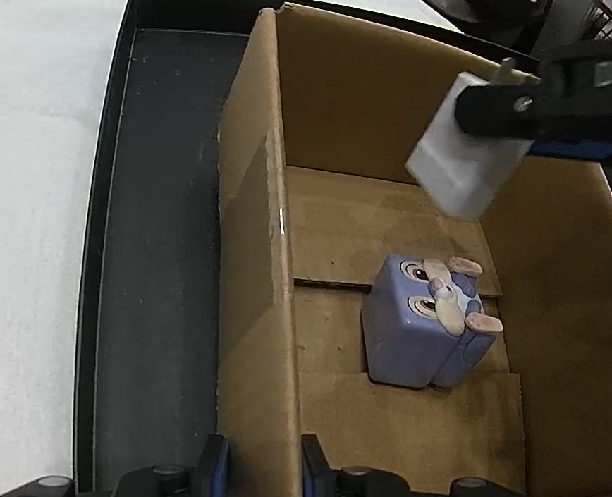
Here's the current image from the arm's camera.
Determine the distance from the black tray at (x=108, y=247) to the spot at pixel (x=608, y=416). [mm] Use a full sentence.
The 3D distance between the black tray at (x=108, y=247) and the spot at pixel (x=608, y=416) comes to 229 mm.
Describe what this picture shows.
An open cardboard box sits in a dark tray with a purple block-shaped toy with a cartoon face inside it, while a second gripper at the upper right holds a white plug-like object over the box.
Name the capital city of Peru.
Lima
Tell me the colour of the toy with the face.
The toy is mostly bluish purple.
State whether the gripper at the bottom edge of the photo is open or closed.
It's open.
